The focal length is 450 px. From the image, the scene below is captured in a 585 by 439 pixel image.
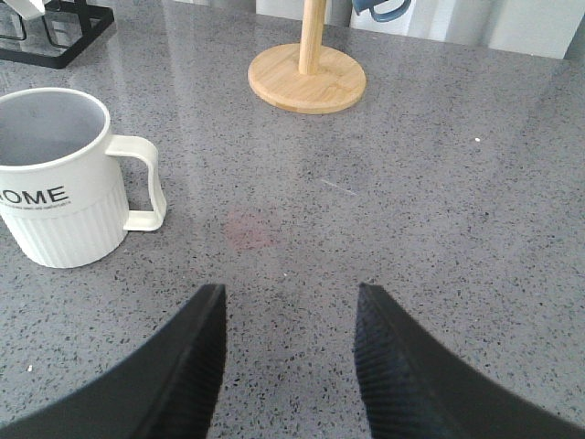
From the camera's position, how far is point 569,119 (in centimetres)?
48.6

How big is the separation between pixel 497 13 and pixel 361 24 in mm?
167

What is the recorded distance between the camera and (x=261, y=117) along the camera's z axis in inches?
17.55

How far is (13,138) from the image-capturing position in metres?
0.294

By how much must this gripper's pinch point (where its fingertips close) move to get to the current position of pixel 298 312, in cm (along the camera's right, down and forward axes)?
(0.1, 3.7, 18.5)

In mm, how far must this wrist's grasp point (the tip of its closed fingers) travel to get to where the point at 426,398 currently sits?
53

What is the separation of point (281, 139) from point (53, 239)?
8.45 inches

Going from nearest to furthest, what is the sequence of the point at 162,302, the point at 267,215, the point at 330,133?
the point at 162,302 < the point at 267,215 < the point at 330,133

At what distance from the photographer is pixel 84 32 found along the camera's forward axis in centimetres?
51.3

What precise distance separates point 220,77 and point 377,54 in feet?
0.649

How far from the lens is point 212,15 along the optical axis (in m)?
0.585

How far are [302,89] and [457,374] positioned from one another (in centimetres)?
42.2

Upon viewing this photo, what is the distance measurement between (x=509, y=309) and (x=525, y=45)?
0.408 m

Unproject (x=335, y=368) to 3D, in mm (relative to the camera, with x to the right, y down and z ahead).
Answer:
(25, 97, 278)

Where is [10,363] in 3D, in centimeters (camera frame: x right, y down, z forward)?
(-16.8, 9.0, 26.5)

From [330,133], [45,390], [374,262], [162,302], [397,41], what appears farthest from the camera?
[397,41]

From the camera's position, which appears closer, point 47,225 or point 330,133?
point 47,225

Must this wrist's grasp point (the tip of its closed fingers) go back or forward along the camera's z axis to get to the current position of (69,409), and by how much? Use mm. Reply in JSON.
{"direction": "back", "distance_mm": 55}

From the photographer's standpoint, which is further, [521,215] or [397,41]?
[397,41]

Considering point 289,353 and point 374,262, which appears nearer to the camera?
point 289,353

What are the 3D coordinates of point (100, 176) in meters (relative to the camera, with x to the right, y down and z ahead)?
(-0.121, -0.021, 0.277)

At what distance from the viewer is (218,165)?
39.4 centimetres

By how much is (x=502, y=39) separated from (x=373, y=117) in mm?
251

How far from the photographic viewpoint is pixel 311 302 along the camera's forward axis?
12.13 inches

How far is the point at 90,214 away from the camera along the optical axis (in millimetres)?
288

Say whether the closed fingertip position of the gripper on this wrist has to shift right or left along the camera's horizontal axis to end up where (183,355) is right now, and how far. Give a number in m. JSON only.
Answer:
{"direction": "left", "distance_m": 0.021}

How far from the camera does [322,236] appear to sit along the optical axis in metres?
0.349
